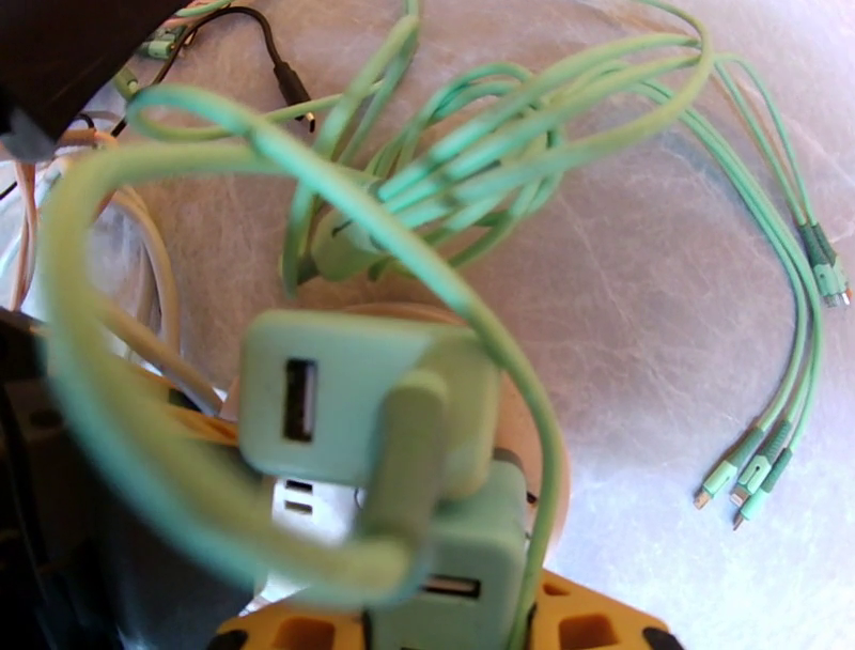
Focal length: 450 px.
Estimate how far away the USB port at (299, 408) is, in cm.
7.0
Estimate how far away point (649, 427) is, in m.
0.139
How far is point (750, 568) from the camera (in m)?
0.147
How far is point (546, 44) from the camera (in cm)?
12.5
